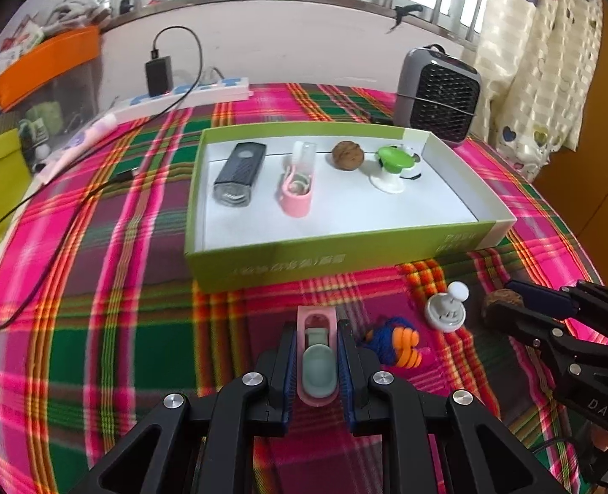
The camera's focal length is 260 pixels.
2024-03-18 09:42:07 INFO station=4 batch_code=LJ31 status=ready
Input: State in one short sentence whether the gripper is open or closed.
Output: The gripper is partly closed, with its jaws on either side of an object.
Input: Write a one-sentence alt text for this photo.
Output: A robot gripper works at a table with a bright plaid cloth, where a shallow green-edged box holds several small items.
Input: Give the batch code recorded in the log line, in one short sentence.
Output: The batch code is LJ31.
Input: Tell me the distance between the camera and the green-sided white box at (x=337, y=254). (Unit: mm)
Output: ~136 mm
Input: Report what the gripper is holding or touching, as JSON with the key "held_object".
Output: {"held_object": "pink elongated item with a grey-green insert"}
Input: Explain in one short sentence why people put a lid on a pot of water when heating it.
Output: A lid keeps heat and steam in, so the water boils sooner.
